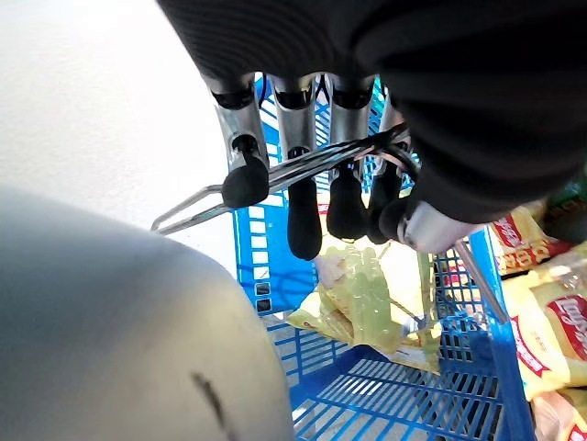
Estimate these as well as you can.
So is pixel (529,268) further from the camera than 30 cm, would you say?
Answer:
Yep
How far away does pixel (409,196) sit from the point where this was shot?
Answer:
Around 9.4 cm
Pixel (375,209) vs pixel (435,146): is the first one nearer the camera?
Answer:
Nope
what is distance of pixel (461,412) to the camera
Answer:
Around 26.7 cm
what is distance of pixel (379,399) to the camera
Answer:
Around 31.6 cm
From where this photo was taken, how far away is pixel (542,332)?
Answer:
Around 45.3 cm
